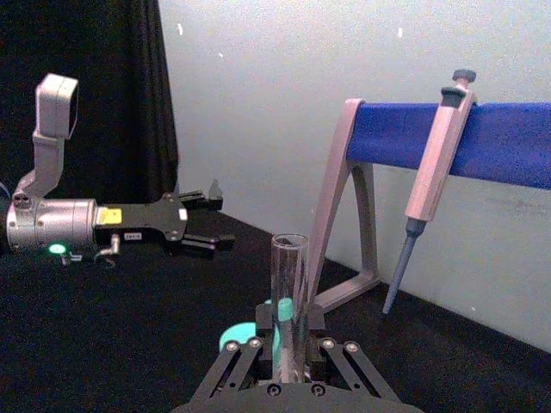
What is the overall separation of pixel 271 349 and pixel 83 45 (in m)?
0.970

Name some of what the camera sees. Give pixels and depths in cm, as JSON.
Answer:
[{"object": "tube", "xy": [288, 285], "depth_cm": 13.9}]

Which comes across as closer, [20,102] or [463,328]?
[463,328]

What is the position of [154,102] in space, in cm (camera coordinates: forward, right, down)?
(93.5, -32.9, -28.8)

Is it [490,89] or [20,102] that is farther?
[20,102]

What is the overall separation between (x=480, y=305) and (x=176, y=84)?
0.849 m

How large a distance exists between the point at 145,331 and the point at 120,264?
8.15 inches

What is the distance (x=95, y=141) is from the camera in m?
0.907

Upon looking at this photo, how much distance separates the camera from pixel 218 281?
0.517m

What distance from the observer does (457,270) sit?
44.5 centimetres

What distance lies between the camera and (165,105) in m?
0.945

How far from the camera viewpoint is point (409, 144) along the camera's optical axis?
0.343 meters

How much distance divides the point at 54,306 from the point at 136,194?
0.600 metres

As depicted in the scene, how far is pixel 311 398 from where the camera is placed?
98mm

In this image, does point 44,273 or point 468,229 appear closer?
point 468,229

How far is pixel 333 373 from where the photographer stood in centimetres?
12.8

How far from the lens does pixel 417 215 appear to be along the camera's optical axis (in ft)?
0.990

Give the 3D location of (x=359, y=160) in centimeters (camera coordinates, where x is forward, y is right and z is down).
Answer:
(38.7, 9.8, -5.3)
